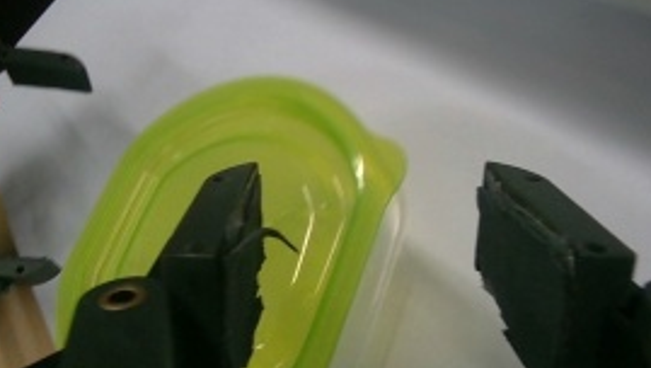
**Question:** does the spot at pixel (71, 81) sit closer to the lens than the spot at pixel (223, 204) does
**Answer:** No

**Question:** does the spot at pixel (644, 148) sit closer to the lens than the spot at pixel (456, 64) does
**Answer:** Yes

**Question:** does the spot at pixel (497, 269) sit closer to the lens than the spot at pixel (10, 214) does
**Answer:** Yes

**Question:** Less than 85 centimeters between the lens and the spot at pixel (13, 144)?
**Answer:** Yes

